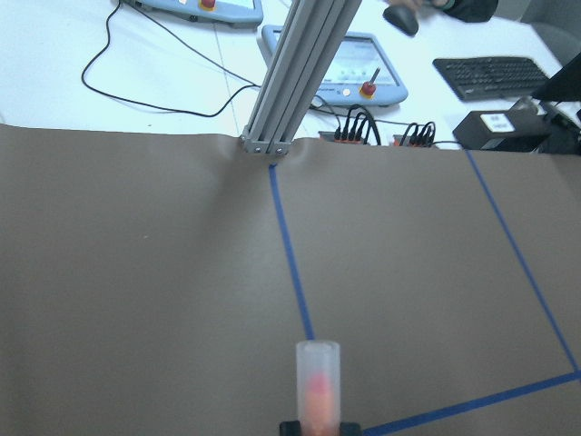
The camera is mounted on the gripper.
Q1. Give the depth of the spot at pixel (321, 222) relative to the camera.
A1. about 60.2 cm

Q2. Depth-wise, which is further back, the spot at pixel (246, 176) or the spot at pixel (387, 412)?
A2. the spot at pixel (246, 176)

Q3. How far away from the viewer does the spot at pixel (180, 33) sit?
A3. about 89.1 cm

Q4. camera to the spot at pixel (11, 236) distance pls
A4. about 42.4 cm

Q5. From the spot at pixel (180, 33), how far is the spot at pixel (11, 236)?
A5. about 62.5 cm

Q6. Less than 70 cm between the lens and the spot at pixel (170, 167)?
A6. yes

Q7. What's the 3D distance the spot at pixel (170, 167) to the spot at pixel (321, 222)?
A7. about 22.0 cm

